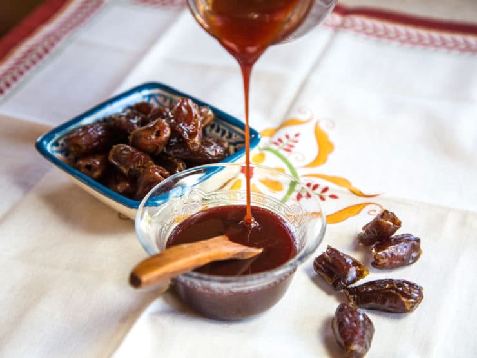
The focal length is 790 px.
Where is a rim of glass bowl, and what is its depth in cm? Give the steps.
Pixel: (245, 277)
Endpoints: (138, 210), (316, 248)
Size in pixels = √((316 - 138)² + (248 - 210)²) = 182 px
Physical size ≈ 8.8 cm
Depth = focal length · physical size / size in pixels = 790 · 8.8 / 182 = 38.2 cm
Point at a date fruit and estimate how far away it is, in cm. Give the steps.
Pixel: (387, 295)
Endpoints: (345, 293), (423, 297)
Size in pixels = √((423 - 345)² + (297 - 293)²) = 78 px
Physical size ≈ 4.1 cm
Depth = focal length · physical size / size in pixels = 790 · 4.1 / 78 = 41.5 cm
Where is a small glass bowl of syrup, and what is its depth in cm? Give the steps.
Pixel: (225, 215)
Endpoints: (136, 216), (316, 248)
Size in pixels = √((316 - 136)² + (248 - 216)²) = 183 px
Physical size ≈ 9.9 cm
Depth = focal length · physical size / size in pixels = 790 · 9.9 / 183 = 42.7 cm
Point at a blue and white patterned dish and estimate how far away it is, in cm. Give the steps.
Pixel: (118, 104)
Endpoints: (41, 154), (256, 131)
Size in pixels = √((256 - 41)² + (154 - 131)²) = 216 px
Physical size ≈ 14.1 cm
Depth = focal length · physical size / size in pixels = 790 · 14.1 / 216 = 51.6 cm
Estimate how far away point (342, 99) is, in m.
0.60
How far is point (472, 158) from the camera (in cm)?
52.9
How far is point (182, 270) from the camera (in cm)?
37.7
